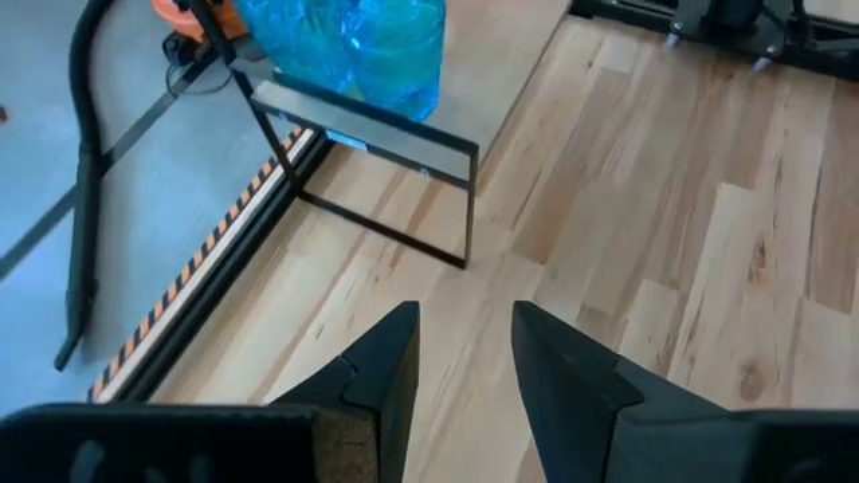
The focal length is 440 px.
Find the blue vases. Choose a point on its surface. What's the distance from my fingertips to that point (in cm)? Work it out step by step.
Where the fingertips would meet: pixel (472, 321), depth ≈ 11.0 cm
Blue vases: pixel (363, 48), depth ≈ 27.2 cm
Forward = object depth - fingertip depth = 27.2 - 11.0 = 16.2 cm
Right of the fingertips ≈ -5.4 cm
Down from the fingertips ≈ -14.2 cm
Total distance = √(forward² + right² + down²) = √(16.2² + (-5.4)² + (-14.2)²) = 22.2 cm
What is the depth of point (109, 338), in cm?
131.6
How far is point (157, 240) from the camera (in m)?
1.459
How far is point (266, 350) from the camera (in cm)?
40.6
